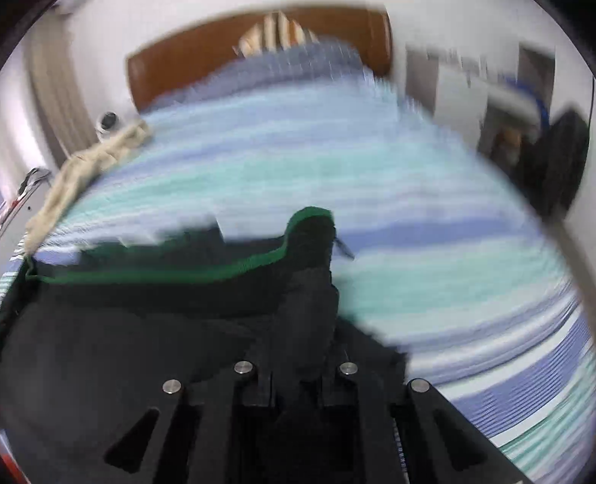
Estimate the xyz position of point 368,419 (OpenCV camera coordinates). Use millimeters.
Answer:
(19, 46, 46)

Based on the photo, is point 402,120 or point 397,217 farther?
point 402,120

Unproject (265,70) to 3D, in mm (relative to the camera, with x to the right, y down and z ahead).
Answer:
(-159, -881, 946)

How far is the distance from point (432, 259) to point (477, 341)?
0.315 feet

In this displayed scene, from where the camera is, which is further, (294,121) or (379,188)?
(294,121)

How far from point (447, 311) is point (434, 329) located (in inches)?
0.95

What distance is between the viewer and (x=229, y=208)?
0.309m

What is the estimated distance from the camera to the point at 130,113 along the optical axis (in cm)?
130.3

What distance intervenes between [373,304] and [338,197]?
0.504 ft

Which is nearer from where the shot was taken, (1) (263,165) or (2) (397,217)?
(2) (397,217)

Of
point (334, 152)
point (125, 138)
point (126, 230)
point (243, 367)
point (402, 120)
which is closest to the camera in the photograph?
point (243, 367)

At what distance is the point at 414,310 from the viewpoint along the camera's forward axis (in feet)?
0.590

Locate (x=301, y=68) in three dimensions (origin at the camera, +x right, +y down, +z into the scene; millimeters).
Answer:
(18, -855, 912)

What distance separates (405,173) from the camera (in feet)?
1.026

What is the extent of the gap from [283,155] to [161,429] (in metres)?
0.418

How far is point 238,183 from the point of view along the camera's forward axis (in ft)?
1.152

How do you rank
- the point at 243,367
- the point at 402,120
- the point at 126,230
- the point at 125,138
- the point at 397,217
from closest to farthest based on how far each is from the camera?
1. the point at 243,367
2. the point at 397,217
3. the point at 126,230
4. the point at 402,120
5. the point at 125,138

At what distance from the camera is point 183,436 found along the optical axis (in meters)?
0.043

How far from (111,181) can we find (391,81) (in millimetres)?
1712

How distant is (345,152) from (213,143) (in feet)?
1.058

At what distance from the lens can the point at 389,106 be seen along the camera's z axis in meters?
0.591

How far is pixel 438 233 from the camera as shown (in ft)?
0.760

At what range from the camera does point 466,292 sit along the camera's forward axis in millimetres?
180
